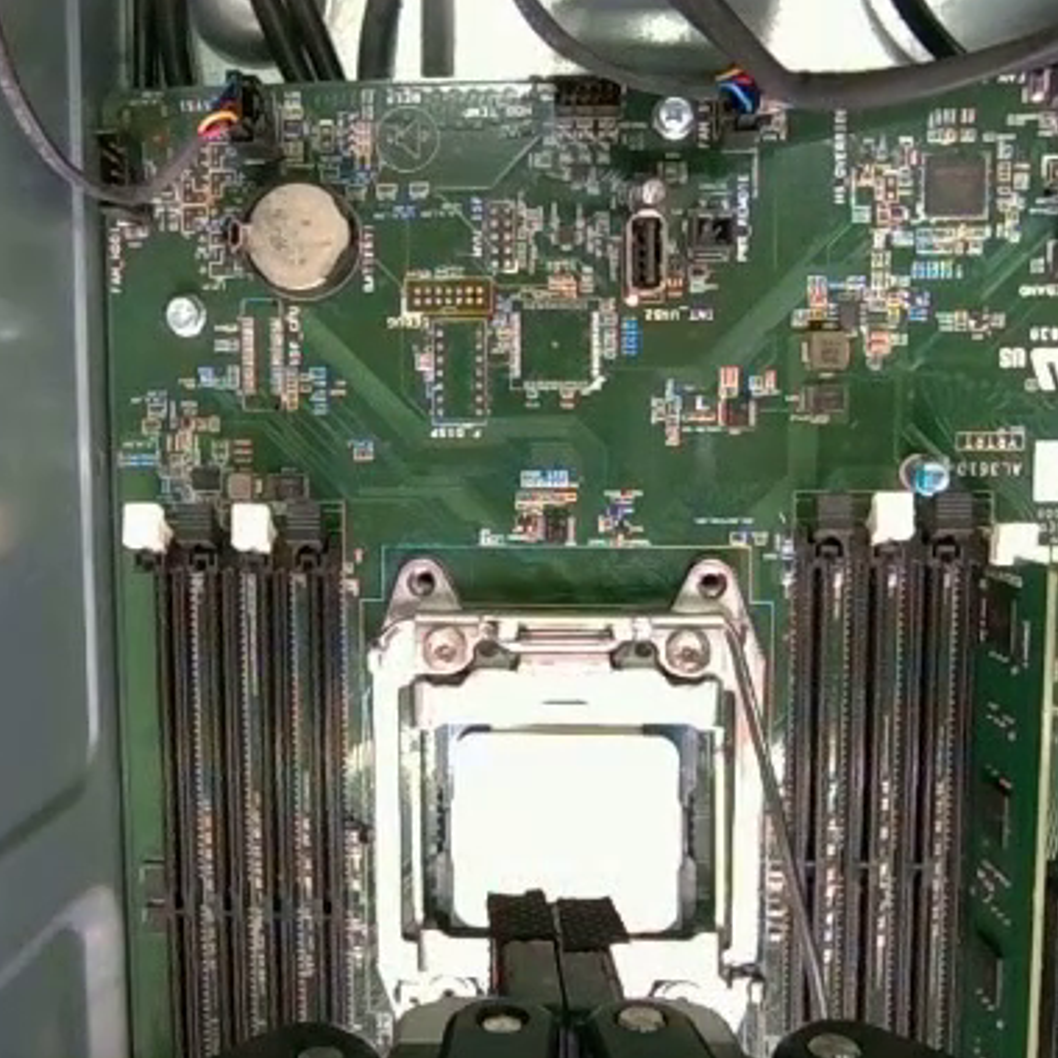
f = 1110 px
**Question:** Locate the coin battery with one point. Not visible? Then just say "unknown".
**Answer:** x=296, y=240

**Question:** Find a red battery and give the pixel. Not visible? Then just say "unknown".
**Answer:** unknown

